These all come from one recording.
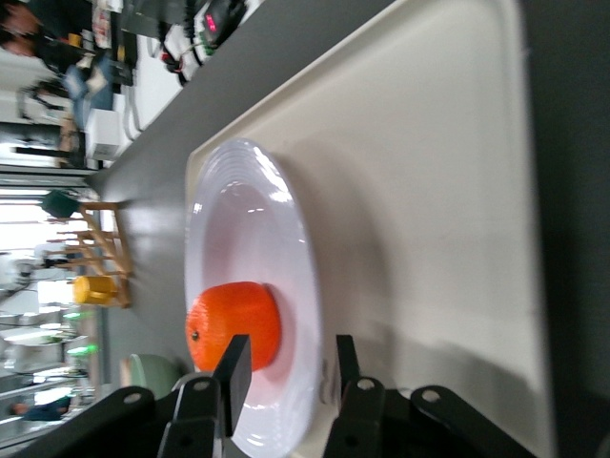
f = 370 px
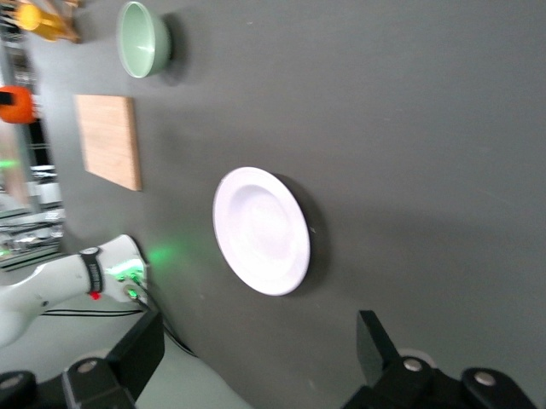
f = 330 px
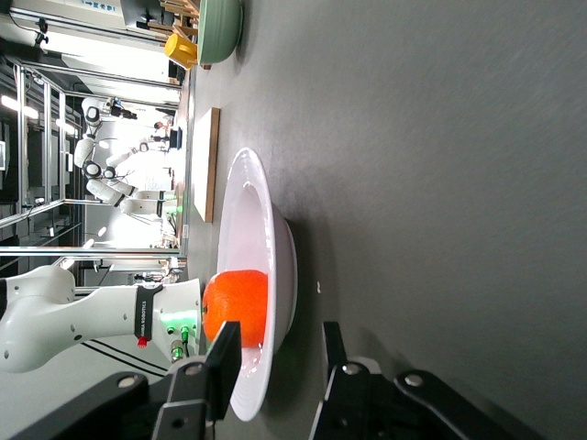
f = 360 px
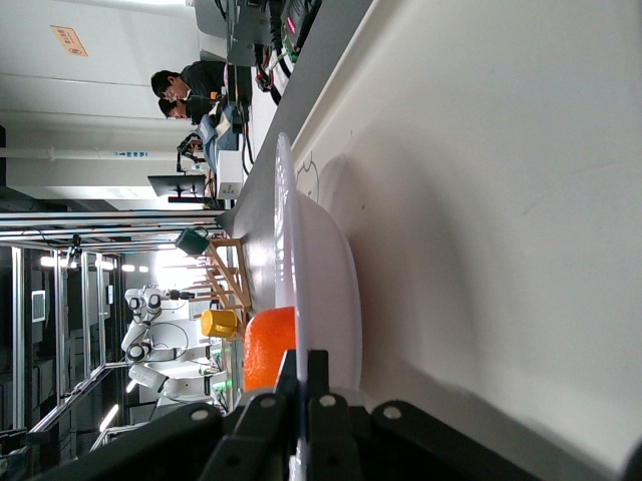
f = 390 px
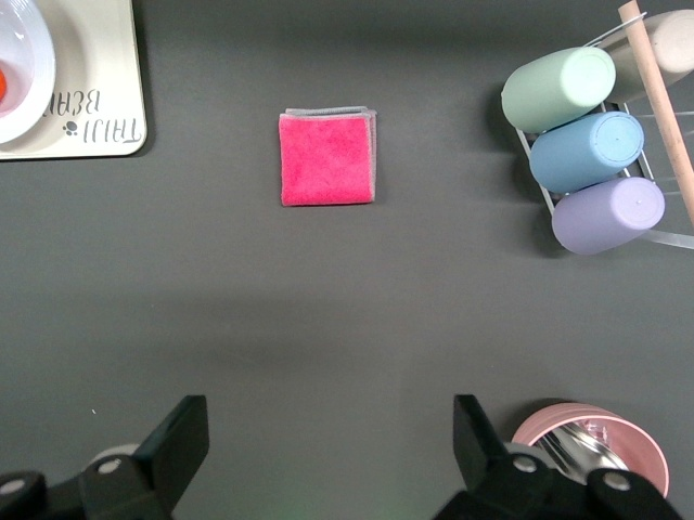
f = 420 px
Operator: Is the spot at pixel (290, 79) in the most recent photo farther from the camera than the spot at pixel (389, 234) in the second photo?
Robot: yes
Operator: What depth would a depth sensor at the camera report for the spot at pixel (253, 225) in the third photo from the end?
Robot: approximately 34.2 centimeters
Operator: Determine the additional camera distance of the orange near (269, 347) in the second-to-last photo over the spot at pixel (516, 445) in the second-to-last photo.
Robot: approximately 8.1 centimeters
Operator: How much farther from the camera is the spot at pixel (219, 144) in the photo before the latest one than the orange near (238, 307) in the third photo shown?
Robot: 88.2 centimeters
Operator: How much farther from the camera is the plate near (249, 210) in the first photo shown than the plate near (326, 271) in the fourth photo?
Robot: 12.3 centimeters
